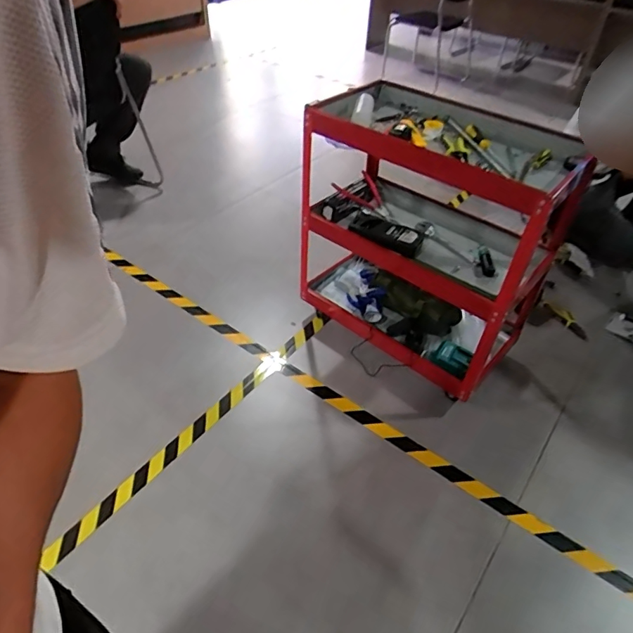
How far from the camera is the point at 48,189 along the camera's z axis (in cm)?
17.1

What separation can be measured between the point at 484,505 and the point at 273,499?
1.738 feet

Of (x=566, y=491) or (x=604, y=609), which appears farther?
(x=566, y=491)

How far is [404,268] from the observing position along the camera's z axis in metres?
1.29

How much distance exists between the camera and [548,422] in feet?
4.42

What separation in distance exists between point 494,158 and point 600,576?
98.6 centimetres

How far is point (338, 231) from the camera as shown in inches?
54.27

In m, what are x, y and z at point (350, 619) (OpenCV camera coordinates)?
(0.073, 0.645, 1.043)

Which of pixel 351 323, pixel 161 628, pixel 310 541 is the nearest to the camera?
pixel 161 628

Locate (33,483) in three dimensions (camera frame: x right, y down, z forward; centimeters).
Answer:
(-15.5, 9.2, 26.8)

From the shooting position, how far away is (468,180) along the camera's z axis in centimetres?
105.1

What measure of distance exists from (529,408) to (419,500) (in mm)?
426

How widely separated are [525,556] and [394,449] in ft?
1.27

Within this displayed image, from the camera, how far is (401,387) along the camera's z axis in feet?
4.82

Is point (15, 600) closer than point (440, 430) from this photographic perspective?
Yes

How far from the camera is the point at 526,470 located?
1.26m

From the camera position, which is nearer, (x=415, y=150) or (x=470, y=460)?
(x=415, y=150)

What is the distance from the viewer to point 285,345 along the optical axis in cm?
164.4

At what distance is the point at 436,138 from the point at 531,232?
387mm

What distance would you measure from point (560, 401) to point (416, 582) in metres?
0.68

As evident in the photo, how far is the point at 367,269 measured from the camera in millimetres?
1732

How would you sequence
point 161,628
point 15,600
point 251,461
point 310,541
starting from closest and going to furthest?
point 15,600 → point 161,628 → point 310,541 → point 251,461

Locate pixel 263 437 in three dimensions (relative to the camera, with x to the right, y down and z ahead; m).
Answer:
(-0.149, 0.338, 1.370)
